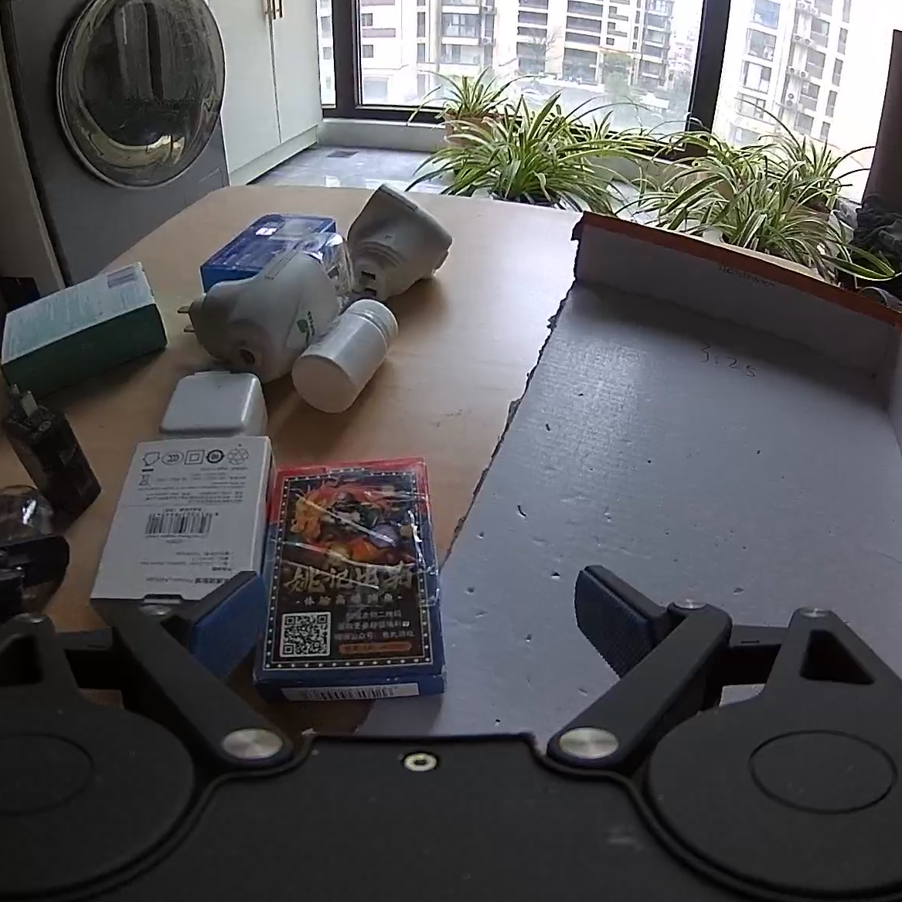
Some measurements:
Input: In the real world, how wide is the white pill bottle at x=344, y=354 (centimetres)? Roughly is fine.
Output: Around 3 cm, I'd say.
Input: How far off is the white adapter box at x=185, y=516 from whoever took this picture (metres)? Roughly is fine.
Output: 0.18 m from the camera.
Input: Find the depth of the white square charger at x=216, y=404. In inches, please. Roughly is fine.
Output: The white square charger at x=216, y=404 sits about 9 in away.
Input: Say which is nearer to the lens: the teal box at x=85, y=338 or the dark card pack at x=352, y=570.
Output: The dark card pack is nearer.
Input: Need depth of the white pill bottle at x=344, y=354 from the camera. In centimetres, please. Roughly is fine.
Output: Estimated at 26 cm.
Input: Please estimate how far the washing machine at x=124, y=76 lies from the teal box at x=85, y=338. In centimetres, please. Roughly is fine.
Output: ~100 cm
